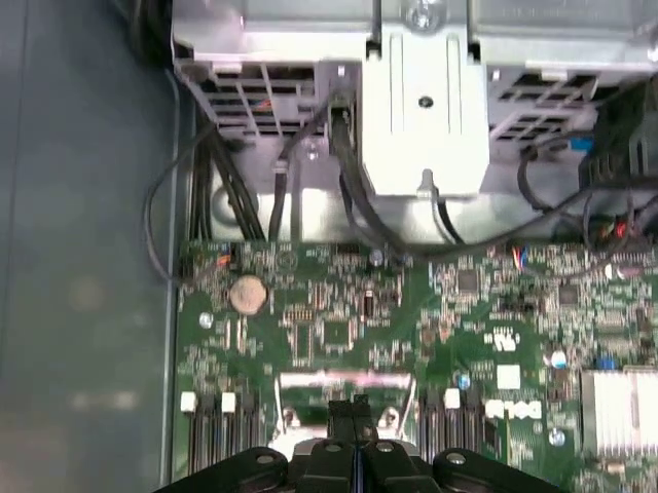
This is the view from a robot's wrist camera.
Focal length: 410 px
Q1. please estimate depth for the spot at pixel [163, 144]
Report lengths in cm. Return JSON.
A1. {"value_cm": 21}

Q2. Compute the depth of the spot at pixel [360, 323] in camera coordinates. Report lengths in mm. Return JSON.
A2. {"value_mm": 227}

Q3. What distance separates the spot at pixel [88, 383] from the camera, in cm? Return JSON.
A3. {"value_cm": 14}

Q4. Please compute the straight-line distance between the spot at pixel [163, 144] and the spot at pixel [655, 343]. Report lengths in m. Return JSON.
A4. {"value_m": 0.29}

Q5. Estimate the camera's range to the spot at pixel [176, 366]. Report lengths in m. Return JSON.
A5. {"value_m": 0.22}

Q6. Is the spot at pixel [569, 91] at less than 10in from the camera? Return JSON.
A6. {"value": true}

